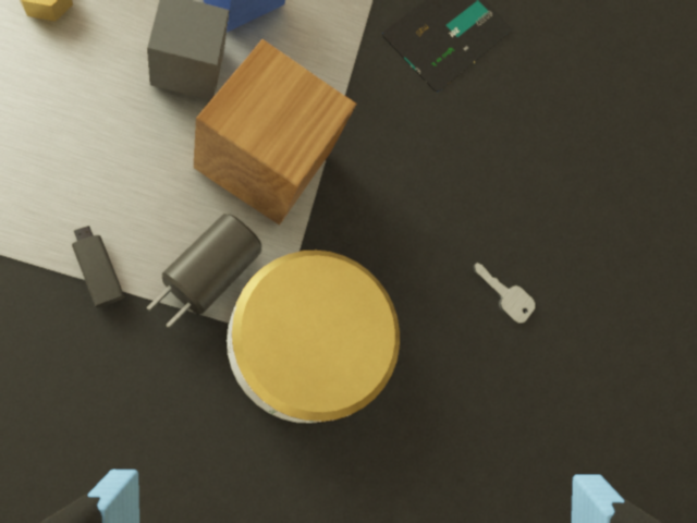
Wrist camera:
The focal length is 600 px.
> What's the spacing between the jaw tips and the block at (187, 47)? Roughly is fine. Spell it out.
Twenty-six centimetres
> How far left or right of the fingertips is the key? Roughly is fine. Spell it out.
Nine centimetres to the right
> Check whether the end effector's approach axis comes within 4 centimetres of the plug at (210, 265). Write 1 for yes and 0 for no.
0
> Relative to my gripper, is the block at (269, 131) on the left or the right?
Left
> Is my end effector aligned on the can inside 1 centimetre? Write 1 for yes and 0 for no.
0
> Where do I need to move, side to side and up and down, to be pointing at the plug at (96, 267)? Roughly is fine. Spell it out.
Thirteen centimetres to the left, then four centimetres up
> What distance is the point at (432, 136) from the robot's fingertips? Roughly is fine. Spell it out.
Twenty-nine centimetres
> how much to nudge the hand left or right for the point at (509, 56)
Roughly is fine. Spell it out.
Eleven centimetres to the right
